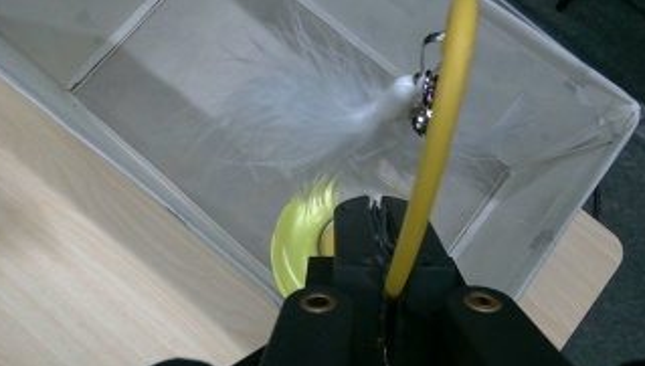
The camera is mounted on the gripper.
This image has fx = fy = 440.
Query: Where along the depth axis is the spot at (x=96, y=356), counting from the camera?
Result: ~46.3 cm
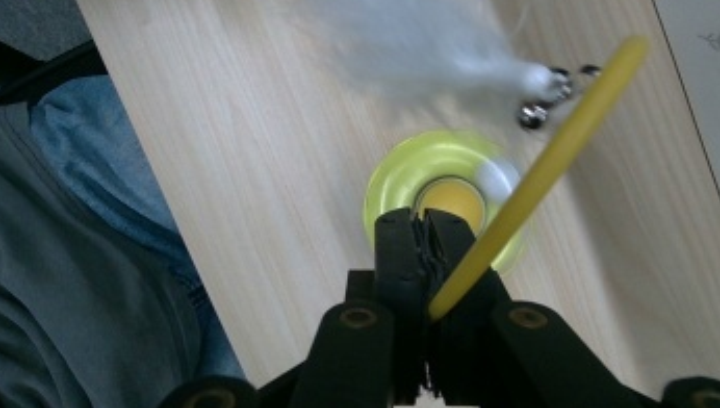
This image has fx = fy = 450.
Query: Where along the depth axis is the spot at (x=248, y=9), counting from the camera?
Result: ~28.6 cm
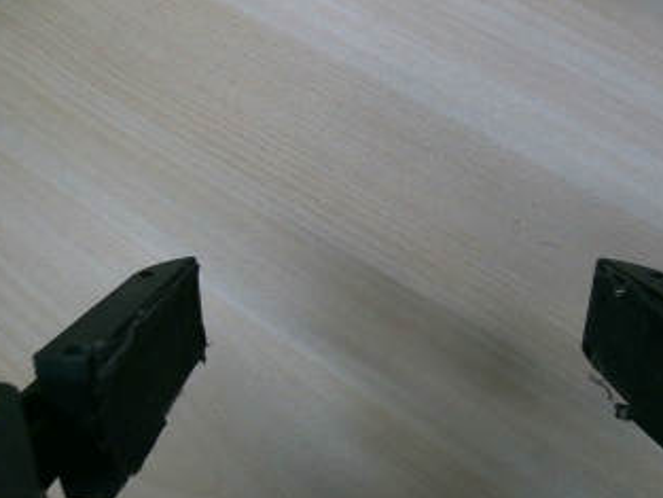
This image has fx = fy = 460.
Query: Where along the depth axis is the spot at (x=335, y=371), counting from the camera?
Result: ~13.4 cm
